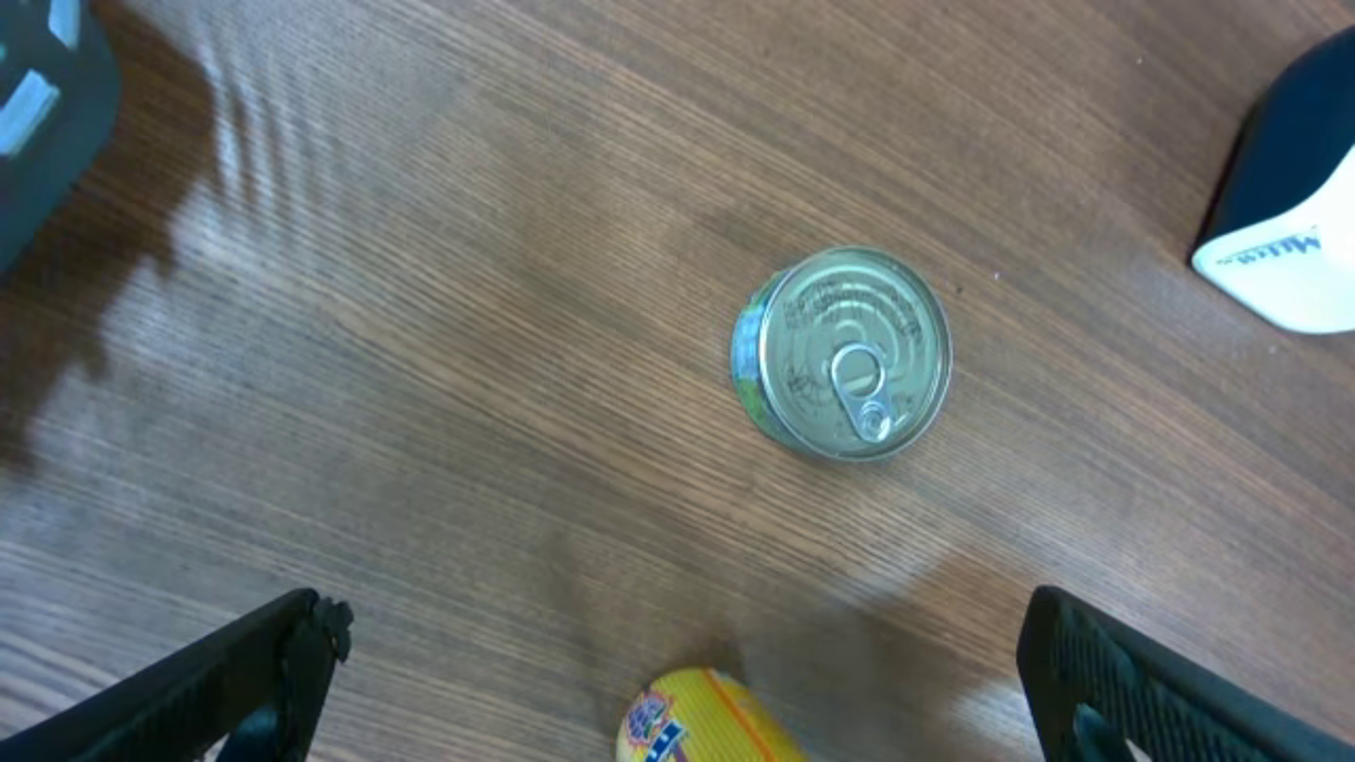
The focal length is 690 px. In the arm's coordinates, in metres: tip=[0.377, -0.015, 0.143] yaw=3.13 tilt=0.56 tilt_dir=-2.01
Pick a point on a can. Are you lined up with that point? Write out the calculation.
Can: pixel (839, 348)
Going straight down, the gripper lands at: (563, 494)
Gap right in the image ≈ 0.092 m
Gap up in the image ≈ 0.053 m
Image right, in the arm's axes = (cos(yaw), sin(yaw)) = (cos(3.13), sin(3.13)) = (-1.000, 0.012)
Image up, in the arm's axes = (-sin(yaw), cos(yaw)) = (-0.012, -1.000)
Move = gap right × image right + gap up × image up = 0.092 × (-1.000, 0.012) + 0.053 × (-0.012, -1.000) = (-0.093, -0.052) m
Goal = tip + move = (0.377, -0.015) + (-0.093, -0.052) = (0.284, -0.067) m
Length of the move = √((-0.093)² + (-0.052)²) = 0.107 m
Lined up (within 0.02 m)? 0.107 ≥ 0.02, so no
